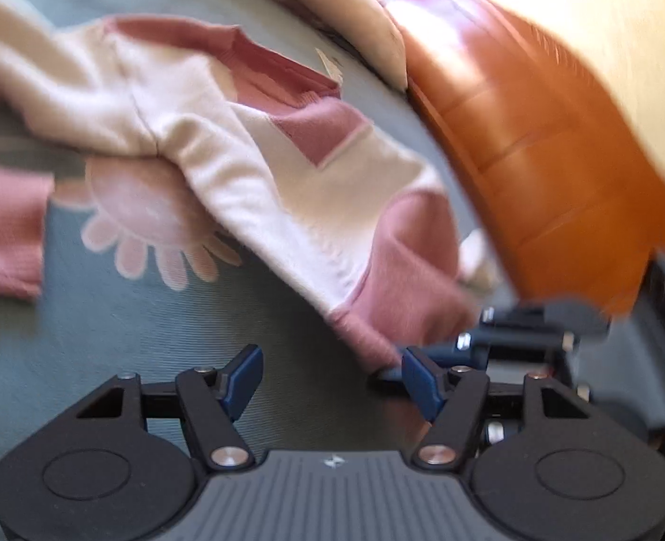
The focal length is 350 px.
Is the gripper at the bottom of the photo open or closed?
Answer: Open
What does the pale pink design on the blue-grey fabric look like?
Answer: A flower with rounded petals
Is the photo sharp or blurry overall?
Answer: Somewhat blurry
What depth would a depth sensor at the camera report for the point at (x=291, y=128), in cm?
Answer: Its depth is about 27.4 centimetres.
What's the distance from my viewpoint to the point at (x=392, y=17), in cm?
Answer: Around 127.5 centimetres.
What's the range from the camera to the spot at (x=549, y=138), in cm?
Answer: Depth: 86.2 centimetres.
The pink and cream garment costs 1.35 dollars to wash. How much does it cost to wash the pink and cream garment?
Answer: It costs 1.35 dollars to wash the garment.
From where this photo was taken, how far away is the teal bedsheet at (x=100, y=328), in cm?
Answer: It's about 13.4 centimetres away.
